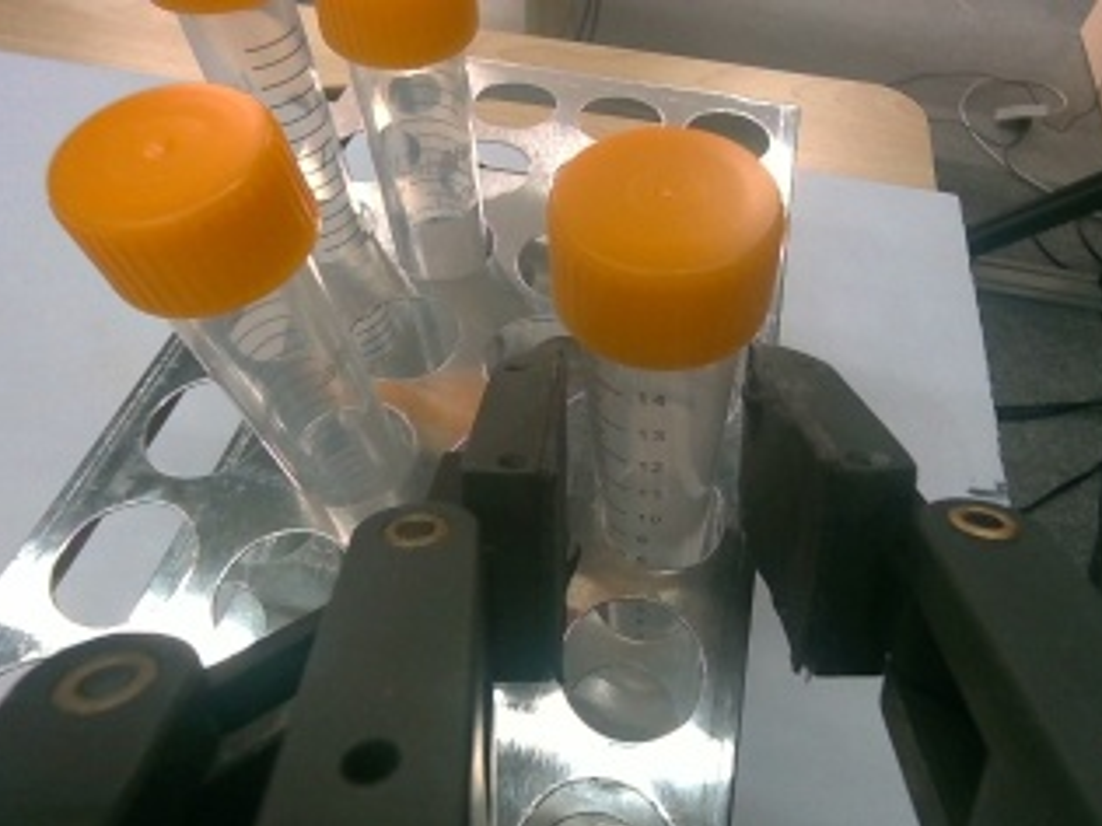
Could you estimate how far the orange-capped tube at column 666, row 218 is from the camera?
6.4 cm, roughly.
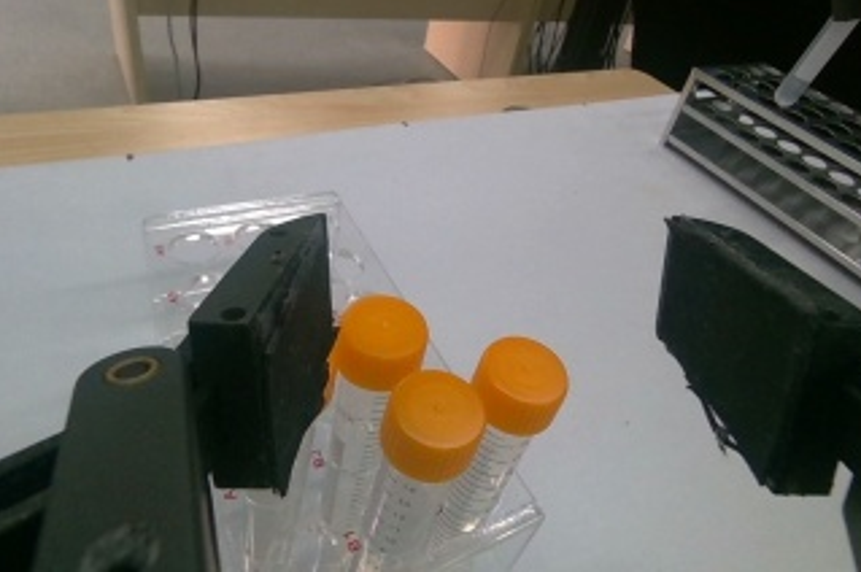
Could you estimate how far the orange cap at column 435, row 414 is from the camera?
11.9 cm, roughly.
